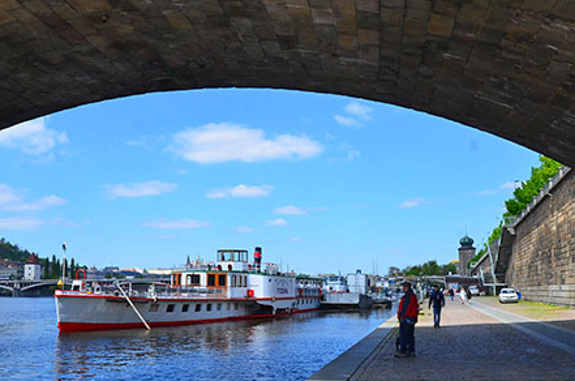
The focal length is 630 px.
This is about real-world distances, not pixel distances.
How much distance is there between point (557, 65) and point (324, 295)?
213 ft

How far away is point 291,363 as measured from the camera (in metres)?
21.2

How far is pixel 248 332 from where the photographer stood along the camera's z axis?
124 ft

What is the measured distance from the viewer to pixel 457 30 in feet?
38.8

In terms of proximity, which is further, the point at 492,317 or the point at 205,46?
the point at 492,317

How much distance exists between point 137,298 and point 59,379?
67.5 feet

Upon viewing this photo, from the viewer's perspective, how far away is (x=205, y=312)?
45.3m

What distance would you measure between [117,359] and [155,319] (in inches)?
692

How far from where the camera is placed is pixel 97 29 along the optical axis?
531 inches

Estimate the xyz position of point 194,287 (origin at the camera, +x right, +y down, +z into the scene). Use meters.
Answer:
(-6.89, 7.22, 46.05)

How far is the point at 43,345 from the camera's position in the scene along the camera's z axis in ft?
95.7

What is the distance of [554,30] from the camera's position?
1066cm

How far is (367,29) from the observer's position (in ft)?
41.7

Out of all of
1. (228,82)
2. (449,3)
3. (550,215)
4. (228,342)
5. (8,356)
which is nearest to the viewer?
(449,3)

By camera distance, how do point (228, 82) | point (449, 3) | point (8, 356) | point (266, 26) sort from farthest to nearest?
point (8, 356) > point (228, 82) > point (266, 26) > point (449, 3)

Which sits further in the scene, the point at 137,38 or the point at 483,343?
the point at 483,343

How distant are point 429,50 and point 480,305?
42.9 meters

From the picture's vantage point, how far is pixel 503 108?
1534 cm

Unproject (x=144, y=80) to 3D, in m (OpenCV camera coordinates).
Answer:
(-3.97, -3.04, 17.29)

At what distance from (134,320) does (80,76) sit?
24.8 meters

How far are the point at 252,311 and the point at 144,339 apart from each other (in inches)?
865

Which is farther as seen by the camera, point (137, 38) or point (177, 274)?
point (177, 274)

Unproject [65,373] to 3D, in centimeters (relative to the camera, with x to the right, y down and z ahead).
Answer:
(-677, 559, 1866)
